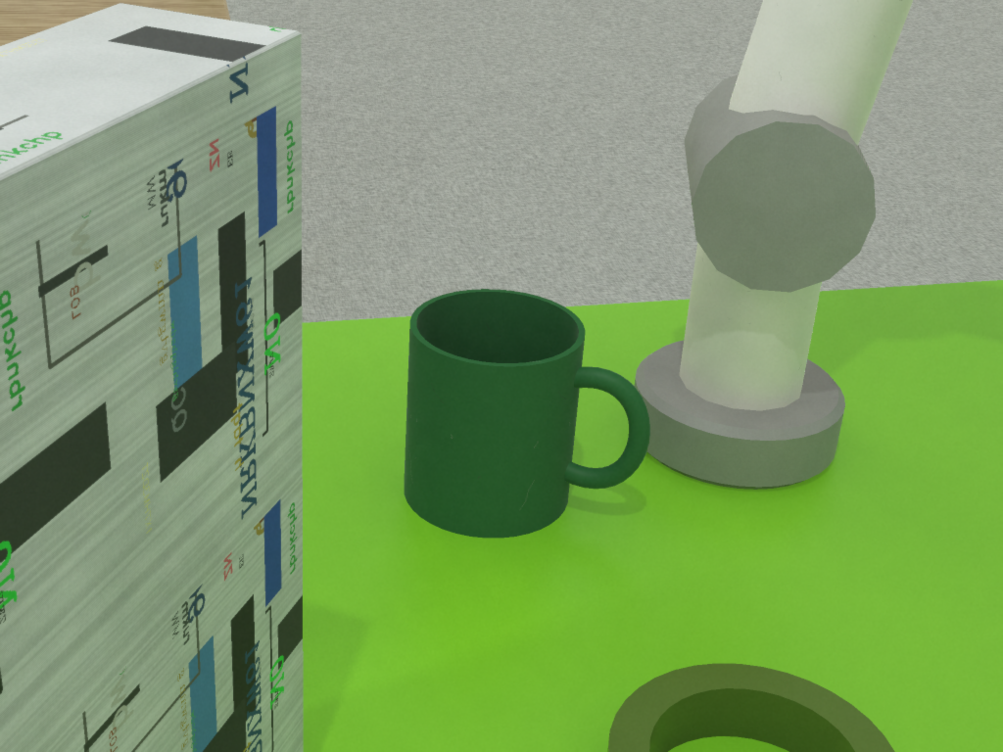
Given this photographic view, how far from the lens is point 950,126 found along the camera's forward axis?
3510 mm

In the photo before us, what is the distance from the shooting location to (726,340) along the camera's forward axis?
69.4 centimetres

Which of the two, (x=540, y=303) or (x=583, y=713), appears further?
(x=540, y=303)

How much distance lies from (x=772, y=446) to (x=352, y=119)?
105.52 inches

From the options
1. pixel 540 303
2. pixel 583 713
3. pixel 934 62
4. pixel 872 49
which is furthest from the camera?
pixel 934 62

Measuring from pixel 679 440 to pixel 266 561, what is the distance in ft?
1.056

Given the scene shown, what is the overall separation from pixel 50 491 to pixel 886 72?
12.831ft

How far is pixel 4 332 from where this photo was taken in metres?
0.277

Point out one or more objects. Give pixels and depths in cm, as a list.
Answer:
- mug (502, 413): 62.3 cm

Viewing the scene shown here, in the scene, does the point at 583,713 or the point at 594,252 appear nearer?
the point at 583,713

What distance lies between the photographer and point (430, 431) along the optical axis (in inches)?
25.20

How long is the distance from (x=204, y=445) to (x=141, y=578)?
1.54 inches

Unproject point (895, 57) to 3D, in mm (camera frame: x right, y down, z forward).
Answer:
(1152, -931, 4091)

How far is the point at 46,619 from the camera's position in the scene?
31.4cm

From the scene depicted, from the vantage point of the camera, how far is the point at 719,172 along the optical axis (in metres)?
0.637

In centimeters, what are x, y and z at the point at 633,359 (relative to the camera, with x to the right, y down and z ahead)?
(7.8, -1.0, 82.6)

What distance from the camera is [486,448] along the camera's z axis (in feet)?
2.071

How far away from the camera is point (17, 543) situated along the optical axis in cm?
29.7
